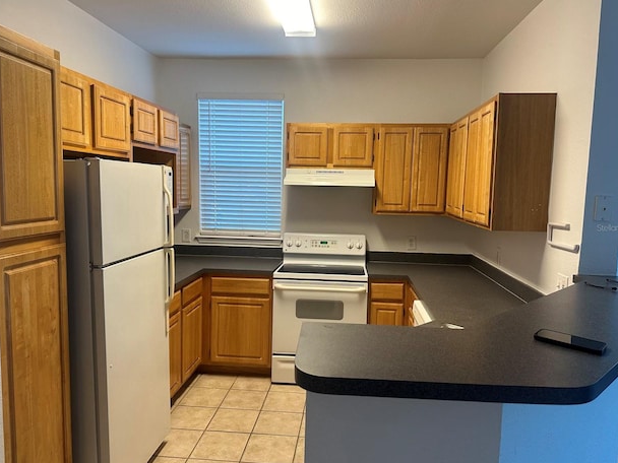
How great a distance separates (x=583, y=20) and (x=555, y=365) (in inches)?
66.1

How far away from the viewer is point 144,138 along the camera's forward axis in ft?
9.29

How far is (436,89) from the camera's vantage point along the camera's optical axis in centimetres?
359

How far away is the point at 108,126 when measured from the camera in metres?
2.42

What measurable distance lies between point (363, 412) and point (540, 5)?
2462 mm

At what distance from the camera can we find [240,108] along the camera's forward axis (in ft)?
12.4

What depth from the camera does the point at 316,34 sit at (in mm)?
2961

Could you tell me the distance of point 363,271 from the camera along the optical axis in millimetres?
3362

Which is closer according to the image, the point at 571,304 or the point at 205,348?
the point at 571,304

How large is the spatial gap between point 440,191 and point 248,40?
74.1 inches

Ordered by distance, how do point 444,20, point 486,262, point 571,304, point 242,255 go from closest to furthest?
point 571,304 → point 444,20 → point 486,262 → point 242,255

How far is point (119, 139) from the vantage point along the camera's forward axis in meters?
2.54

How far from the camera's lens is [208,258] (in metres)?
3.78

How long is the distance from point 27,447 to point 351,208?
279 cm

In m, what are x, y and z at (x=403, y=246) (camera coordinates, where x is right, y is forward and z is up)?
(0.84, 3.76, -0.13)

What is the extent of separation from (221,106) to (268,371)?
7.65 feet

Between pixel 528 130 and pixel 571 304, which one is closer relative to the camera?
pixel 571 304

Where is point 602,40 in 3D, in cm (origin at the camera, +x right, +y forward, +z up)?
(125, 178, 82)

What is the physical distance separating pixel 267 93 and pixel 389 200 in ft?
4.70

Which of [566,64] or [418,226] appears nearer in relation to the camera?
[566,64]

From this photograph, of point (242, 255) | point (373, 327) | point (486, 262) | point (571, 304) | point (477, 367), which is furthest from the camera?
point (242, 255)

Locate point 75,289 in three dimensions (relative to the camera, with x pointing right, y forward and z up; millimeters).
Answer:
(-1023, 1857, -256)

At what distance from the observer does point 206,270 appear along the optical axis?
3337 mm
